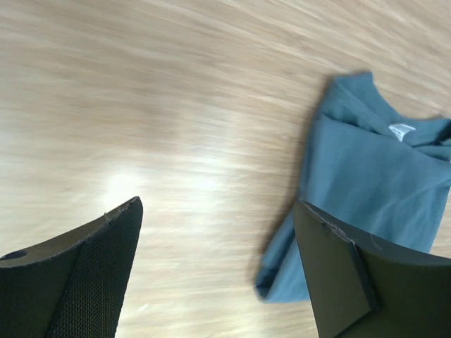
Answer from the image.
**Question:** Check whether the cloth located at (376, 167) lies right of the TCP.
**Answer:** Yes

**Question:** Is the tool tip left of the white label located at (399, 129)?
**Answer:** Yes

**Question:** Estimate how far from the lens the cloth is.
**Answer:** Around 298 mm

**Question:** Along the approach axis only, how far from the fingertips to the white label located at (399, 129)?
**Answer:** Around 149 mm

